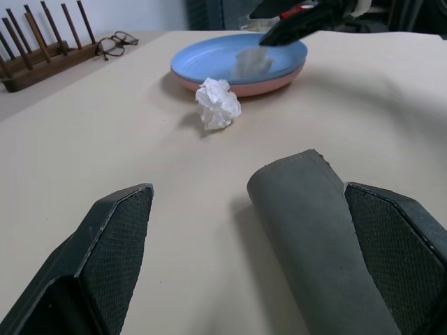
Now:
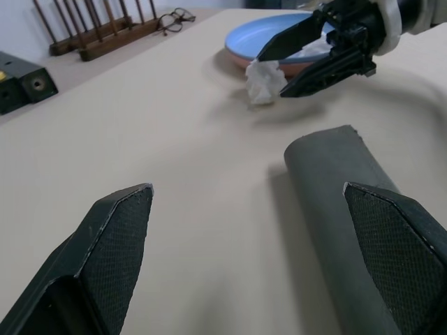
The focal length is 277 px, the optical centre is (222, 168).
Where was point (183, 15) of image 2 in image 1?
[124, 39]
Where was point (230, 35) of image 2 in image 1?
[177, 57]
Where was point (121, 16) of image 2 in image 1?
[55, 41]
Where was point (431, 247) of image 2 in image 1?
on the gripper
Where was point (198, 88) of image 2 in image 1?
[145, 116]
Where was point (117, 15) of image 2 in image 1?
[49, 40]
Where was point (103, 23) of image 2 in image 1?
[32, 49]
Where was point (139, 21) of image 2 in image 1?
[75, 46]
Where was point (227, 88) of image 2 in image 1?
[177, 113]
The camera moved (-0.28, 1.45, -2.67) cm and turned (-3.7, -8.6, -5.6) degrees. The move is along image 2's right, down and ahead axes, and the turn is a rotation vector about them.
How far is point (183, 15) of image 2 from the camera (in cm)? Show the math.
Same point in image 1: (124, 39)
Lens distortion: small
Corrected for the turn = (124, 39) rotated by (3.7, 8.6, 5.6) degrees = (180, 15)
Parallax in x = 180 − 183 = -3 px, too small to triangulate
Estimated depth ≈ 65.5 cm
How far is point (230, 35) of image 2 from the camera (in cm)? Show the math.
Same point in image 1: (177, 57)
Lens distortion: small
Corrected for the turn = (177, 57) rotated by (3.7, 8.6, 5.6) degrees = (230, 35)
Parallax in x = 230 − 230 = 0 px, too small to triangulate
Estimated depth ≈ 42.7 cm
